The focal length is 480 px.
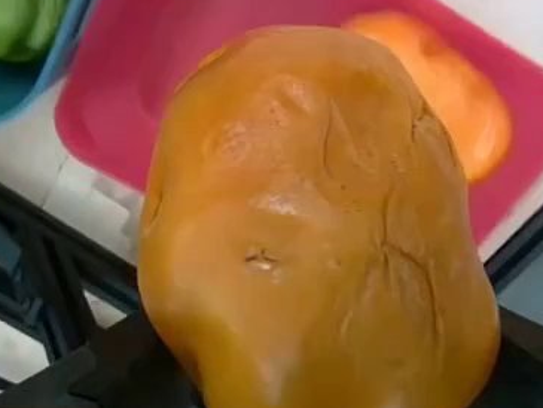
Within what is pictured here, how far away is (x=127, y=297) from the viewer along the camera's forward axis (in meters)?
0.295

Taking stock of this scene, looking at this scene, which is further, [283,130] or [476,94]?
[476,94]

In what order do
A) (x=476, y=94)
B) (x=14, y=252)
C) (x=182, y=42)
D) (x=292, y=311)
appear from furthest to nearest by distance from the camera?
(x=14, y=252)
(x=182, y=42)
(x=476, y=94)
(x=292, y=311)

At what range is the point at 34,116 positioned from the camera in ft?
0.897

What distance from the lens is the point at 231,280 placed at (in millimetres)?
73

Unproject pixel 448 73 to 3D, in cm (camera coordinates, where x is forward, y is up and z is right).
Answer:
(19.2, 5.1, 7.0)

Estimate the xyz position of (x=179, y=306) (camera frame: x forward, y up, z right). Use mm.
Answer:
(76, -16, -15)

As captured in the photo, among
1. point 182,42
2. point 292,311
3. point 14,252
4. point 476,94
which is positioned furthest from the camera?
point 14,252

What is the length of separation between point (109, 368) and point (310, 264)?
0.032 metres

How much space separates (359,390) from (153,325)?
0.035 meters

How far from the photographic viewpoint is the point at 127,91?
0.846 ft

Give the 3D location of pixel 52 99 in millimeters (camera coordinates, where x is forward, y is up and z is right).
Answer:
(267, 58, -120)

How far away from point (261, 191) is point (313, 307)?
0.019 metres

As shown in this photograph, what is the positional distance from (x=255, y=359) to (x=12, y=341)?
0.326m

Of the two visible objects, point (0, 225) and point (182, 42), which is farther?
point (0, 225)

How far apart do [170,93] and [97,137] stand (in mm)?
52

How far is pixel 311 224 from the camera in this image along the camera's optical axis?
2.84 inches

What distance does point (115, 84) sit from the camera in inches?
9.71

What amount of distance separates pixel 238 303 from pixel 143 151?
183 mm

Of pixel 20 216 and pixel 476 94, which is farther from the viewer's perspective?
pixel 20 216

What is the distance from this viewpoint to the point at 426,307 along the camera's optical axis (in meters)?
0.073

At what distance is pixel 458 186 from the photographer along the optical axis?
82mm

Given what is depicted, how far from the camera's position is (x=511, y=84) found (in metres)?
0.204
